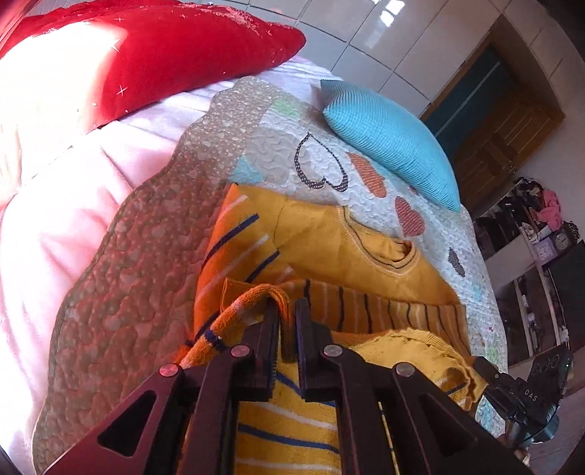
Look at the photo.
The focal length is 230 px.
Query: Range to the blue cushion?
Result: 16.8 in
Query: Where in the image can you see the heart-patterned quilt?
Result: (139, 256)
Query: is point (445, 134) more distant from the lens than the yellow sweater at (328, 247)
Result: yep
